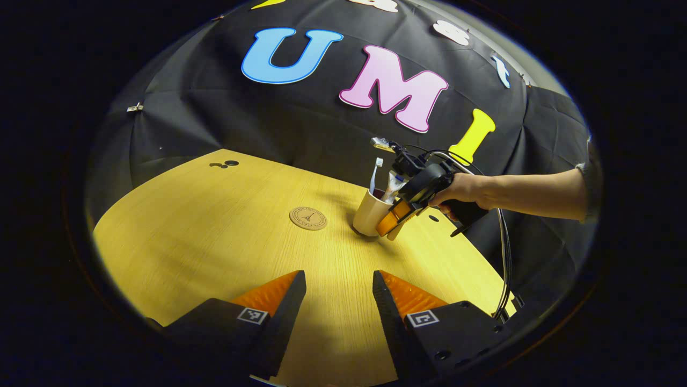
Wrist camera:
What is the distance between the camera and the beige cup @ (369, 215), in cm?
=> 36.8 centimeters
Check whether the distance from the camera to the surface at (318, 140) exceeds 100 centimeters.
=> no
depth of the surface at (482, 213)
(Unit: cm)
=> 20.9 centimeters
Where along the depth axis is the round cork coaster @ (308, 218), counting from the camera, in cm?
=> 38.6 centimeters
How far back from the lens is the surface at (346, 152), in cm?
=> 60.8 centimeters
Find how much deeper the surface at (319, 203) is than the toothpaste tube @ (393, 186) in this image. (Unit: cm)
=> 12.5 centimeters
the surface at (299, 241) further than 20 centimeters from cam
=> yes
